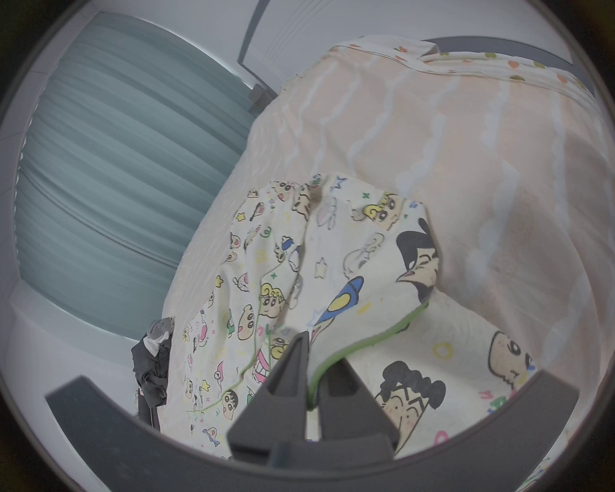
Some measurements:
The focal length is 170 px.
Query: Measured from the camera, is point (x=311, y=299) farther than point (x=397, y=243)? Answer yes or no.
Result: yes
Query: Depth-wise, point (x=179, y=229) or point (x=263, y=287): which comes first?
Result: point (x=263, y=287)
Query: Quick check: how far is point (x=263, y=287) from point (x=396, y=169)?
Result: approx. 20.1 cm
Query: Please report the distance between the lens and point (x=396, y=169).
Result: approx. 13.8 cm
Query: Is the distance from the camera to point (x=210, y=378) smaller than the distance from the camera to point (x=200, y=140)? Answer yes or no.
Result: yes
